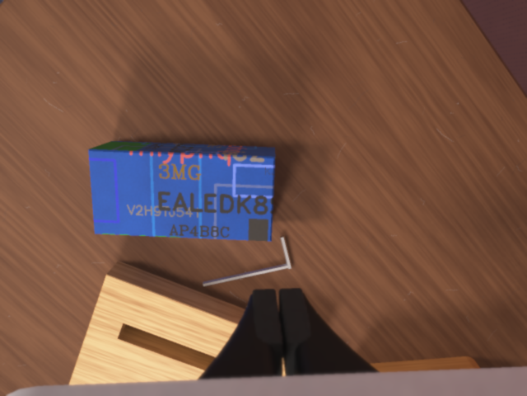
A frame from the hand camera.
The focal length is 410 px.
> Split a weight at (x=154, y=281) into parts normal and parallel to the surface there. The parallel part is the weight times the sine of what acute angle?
around 90 degrees
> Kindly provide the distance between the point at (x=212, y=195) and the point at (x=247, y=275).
around 69 mm
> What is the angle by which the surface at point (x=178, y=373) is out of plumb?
around 90 degrees
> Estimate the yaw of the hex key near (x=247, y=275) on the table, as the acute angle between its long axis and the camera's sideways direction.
around 14 degrees
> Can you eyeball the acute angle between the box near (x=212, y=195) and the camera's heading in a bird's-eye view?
around 88 degrees
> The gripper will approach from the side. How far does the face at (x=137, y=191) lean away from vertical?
around 90 degrees
